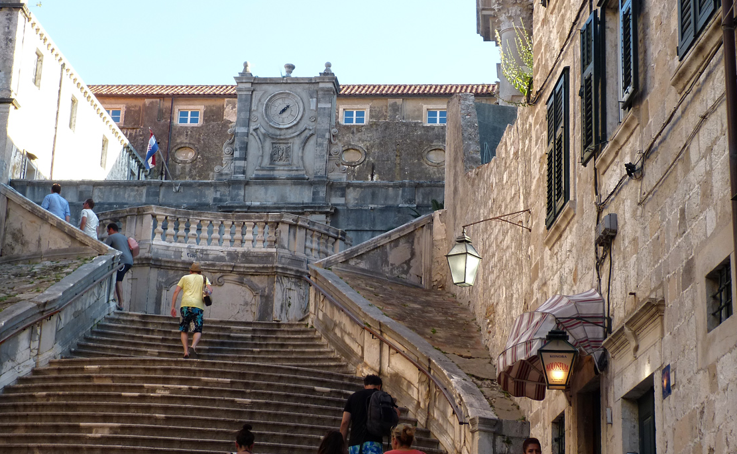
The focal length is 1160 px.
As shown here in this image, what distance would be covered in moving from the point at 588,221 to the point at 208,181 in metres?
20.3

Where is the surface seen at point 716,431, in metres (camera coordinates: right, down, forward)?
(2.15, 1.27, 7.21)

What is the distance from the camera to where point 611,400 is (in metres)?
9.54

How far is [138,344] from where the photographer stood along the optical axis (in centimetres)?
1667

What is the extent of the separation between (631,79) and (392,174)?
1421 inches

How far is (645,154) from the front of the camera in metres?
9.18

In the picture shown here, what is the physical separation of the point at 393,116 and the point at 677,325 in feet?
129

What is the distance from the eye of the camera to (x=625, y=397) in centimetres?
926

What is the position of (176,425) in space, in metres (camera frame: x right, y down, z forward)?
(-2.10, 2.18, 12.66)

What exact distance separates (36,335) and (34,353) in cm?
24

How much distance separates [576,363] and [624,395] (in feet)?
4.14

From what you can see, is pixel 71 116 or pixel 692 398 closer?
pixel 692 398

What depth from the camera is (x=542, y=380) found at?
1103 cm

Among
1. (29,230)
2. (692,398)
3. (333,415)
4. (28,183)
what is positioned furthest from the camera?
(28,183)

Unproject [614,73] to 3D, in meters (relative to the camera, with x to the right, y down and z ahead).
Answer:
(2.24, -1.39, 10.55)

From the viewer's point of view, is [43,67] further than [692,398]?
Yes

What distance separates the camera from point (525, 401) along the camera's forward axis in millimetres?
12741

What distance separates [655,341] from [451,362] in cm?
547

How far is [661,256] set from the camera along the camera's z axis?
8.60m

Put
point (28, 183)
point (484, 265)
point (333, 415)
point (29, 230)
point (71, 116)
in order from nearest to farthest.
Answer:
1. point (333, 415)
2. point (484, 265)
3. point (29, 230)
4. point (28, 183)
5. point (71, 116)

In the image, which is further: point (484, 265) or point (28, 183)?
point (28, 183)

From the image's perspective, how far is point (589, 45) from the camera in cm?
1088

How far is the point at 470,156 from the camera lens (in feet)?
65.7
